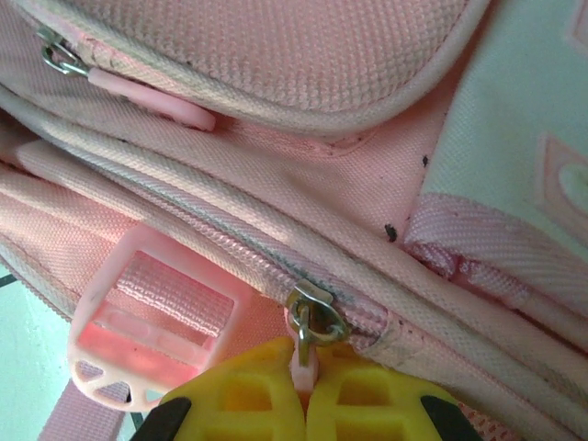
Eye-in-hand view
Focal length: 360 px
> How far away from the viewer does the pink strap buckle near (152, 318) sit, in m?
0.084
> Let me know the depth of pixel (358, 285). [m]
0.072
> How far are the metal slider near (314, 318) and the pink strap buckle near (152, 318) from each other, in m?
0.038
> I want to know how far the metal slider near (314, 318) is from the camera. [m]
0.075
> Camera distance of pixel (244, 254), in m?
0.076
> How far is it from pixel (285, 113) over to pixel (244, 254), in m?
0.032
